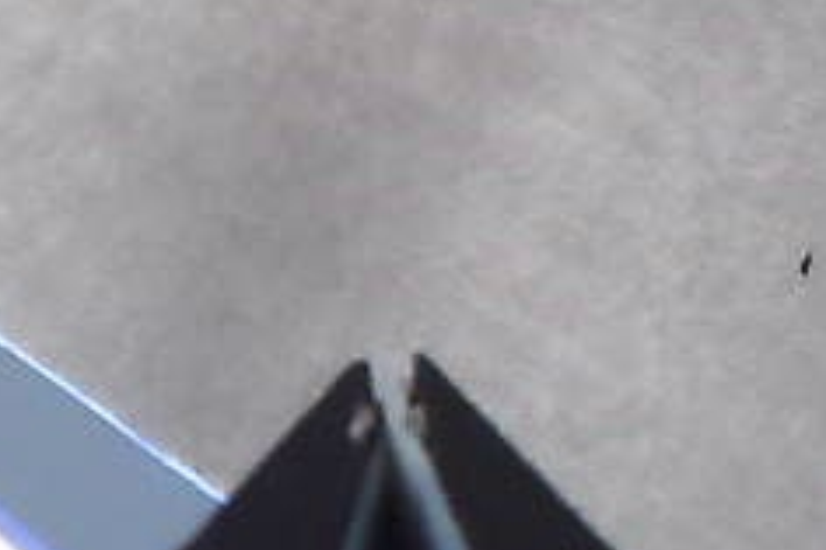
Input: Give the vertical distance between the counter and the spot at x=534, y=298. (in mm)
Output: Approx. 0 mm
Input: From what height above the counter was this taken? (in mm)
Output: Approx. 394 mm
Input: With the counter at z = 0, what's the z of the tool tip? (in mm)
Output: Approx. 280 mm
